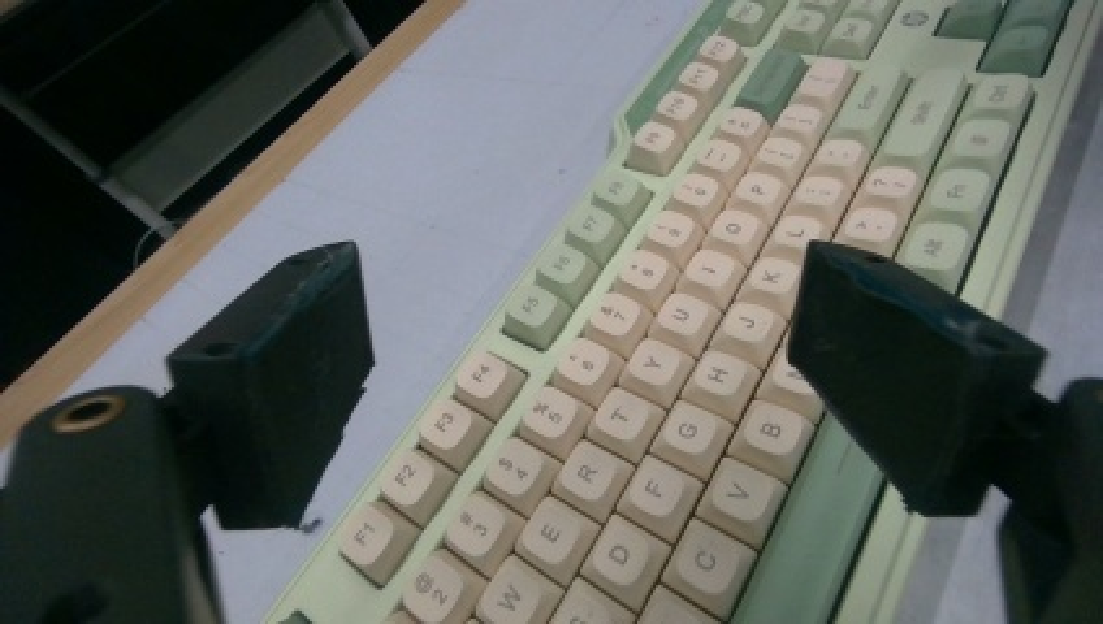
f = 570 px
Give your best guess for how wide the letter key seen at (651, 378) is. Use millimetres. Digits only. 17
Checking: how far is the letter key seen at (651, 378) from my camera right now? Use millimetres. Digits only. 167
